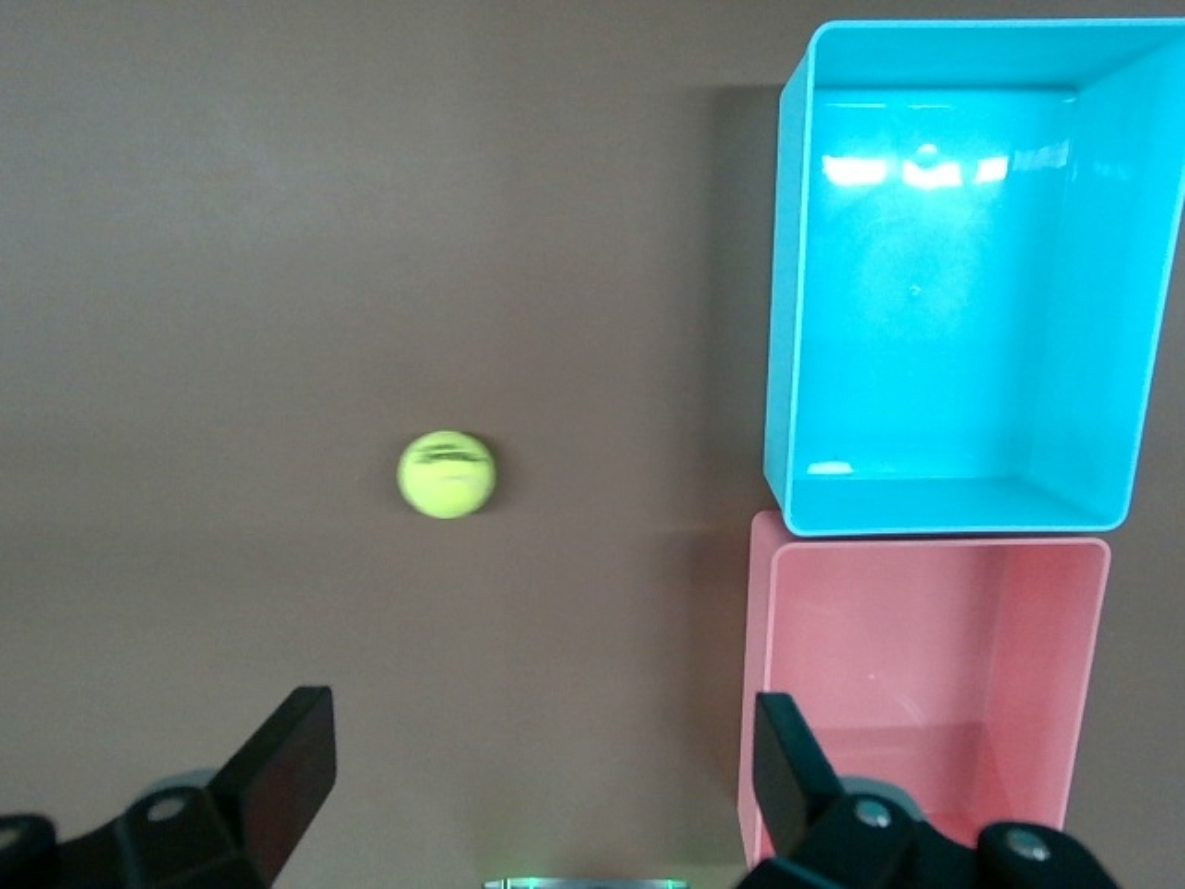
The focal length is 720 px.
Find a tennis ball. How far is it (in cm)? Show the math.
Location: (445, 475)
Edge pixels: (397, 475), (497, 475)
Apparent span = 497 - 397 = 100 px
Actual span ≈ 7.5 cm
Depth = focal length × actual span / apparent span = 720 × 7.5 / 100 = 54.0 cm
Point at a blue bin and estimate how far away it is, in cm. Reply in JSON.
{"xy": [787, 280], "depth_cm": 48.4}
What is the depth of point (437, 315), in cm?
54.8
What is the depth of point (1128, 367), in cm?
48.4
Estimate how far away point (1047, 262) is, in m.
0.549
